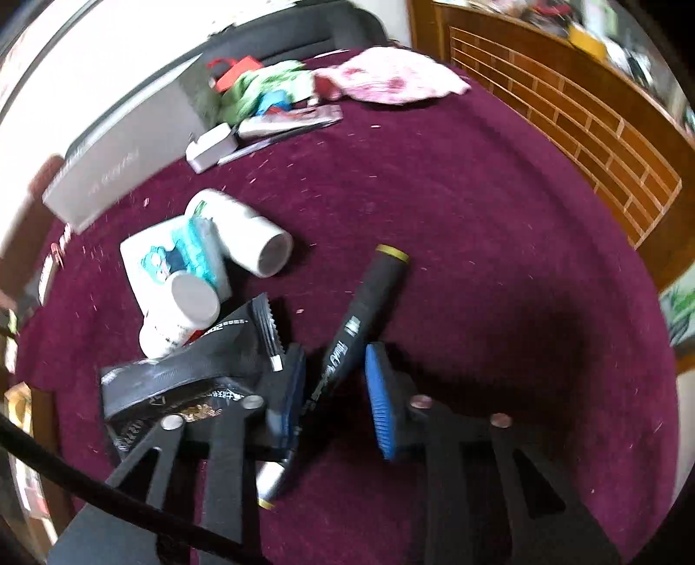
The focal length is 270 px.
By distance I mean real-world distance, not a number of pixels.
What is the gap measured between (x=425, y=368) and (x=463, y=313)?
35 mm

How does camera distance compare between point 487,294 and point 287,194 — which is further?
point 287,194

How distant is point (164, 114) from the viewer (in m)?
0.206

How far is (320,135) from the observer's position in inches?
8.63

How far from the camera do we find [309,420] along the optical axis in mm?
114

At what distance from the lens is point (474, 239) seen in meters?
0.142

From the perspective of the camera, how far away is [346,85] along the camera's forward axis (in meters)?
0.205

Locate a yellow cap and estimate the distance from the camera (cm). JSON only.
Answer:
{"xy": [369, 296], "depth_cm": 13.0}

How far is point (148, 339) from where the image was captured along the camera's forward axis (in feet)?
0.402

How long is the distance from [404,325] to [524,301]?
0.071 meters

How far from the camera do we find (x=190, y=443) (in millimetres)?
63

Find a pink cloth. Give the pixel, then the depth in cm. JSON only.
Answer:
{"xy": [391, 81], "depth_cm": 20.0}

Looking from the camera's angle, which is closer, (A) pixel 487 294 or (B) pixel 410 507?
(B) pixel 410 507

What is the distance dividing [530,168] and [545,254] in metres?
0.081

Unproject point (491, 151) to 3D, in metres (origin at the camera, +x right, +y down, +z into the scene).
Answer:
(0.128, -0.109, 0.169)

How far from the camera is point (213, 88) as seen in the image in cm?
28.9

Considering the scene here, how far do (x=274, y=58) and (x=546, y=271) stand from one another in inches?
51.18

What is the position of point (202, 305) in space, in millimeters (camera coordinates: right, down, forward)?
(-67, 10, 125)

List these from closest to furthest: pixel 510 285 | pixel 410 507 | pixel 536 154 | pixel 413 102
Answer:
pixel 410 507 < pixel 510 285 < pixel 536 154 < pixel 413 102
